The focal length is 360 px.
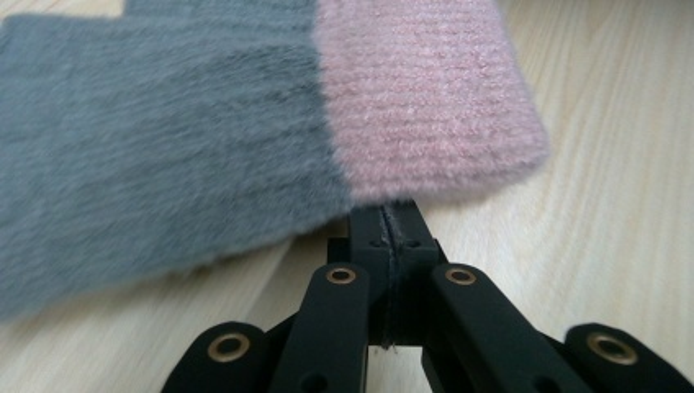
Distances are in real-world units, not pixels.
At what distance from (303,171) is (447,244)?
0.056 metres

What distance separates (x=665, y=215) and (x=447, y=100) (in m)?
0.106

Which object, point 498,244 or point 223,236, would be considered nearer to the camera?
point 223,236

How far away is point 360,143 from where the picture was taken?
94 millimetres

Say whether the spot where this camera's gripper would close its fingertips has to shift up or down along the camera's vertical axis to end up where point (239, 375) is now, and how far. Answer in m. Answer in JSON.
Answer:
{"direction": "down", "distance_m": 0.018}

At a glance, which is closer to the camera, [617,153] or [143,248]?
[143,248]

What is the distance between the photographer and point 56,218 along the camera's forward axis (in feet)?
0.295

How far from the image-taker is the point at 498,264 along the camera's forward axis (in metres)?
0.118

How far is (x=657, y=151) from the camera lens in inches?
5.66

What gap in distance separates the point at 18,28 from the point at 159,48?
0.045m

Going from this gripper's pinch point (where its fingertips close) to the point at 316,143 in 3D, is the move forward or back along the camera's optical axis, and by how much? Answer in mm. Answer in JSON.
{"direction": "back", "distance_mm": 18}

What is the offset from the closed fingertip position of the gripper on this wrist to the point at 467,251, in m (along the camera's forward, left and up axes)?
(0.005, -0.031, -0.011)

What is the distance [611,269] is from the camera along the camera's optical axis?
123 millimetres

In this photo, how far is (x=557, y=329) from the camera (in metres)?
0.113

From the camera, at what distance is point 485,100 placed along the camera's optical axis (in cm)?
9.6

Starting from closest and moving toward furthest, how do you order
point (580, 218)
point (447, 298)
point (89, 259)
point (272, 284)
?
point (447, 298) < point (89, 259) < point (272, 284) < point (580, 218)

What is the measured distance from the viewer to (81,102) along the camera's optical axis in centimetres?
10.4

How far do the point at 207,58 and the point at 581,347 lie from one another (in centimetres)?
11.7

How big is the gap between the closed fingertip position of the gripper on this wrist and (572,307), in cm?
7.1

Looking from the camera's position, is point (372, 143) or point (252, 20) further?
point (252, 20)

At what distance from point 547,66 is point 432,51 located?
0.267 feet

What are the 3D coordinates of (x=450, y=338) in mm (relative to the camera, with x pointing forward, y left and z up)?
(61, -18, -24)

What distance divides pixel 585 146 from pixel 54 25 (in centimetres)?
19.6

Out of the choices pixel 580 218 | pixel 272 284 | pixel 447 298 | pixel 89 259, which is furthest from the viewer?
pixel 580 218

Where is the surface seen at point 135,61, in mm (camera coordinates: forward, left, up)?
(112, 67, 43)

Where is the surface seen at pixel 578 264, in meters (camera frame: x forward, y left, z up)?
(0.122, -0.080, -0.023)

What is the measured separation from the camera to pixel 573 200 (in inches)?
5.16
